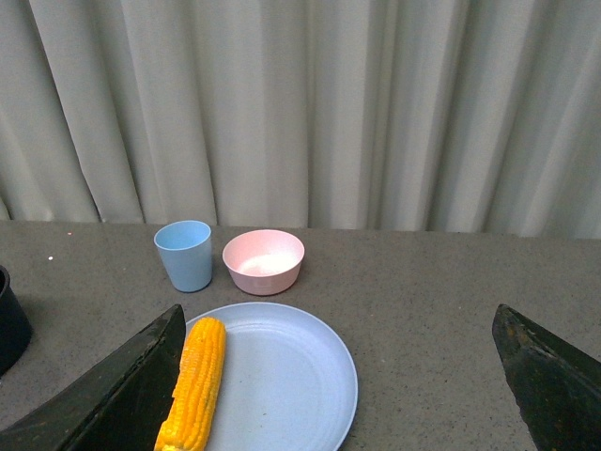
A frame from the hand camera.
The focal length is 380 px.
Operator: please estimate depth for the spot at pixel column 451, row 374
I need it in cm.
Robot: 41.2cm from the camera.
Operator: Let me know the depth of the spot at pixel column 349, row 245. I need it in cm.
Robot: Close to 63.9cm.
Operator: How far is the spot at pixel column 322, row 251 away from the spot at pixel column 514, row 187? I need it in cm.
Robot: roughly 36.3cm
